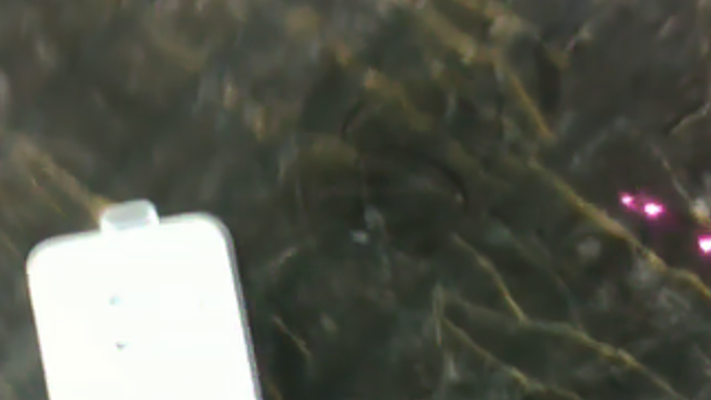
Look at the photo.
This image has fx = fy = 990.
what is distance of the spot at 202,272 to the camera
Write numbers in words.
fourteen inches
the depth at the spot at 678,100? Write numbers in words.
fifteen inches
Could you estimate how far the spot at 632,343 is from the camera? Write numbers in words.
fifteen inches
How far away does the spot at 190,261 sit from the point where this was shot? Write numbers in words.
fourteen inches
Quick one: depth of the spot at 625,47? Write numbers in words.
fifteen inches
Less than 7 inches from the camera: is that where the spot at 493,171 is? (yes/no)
no
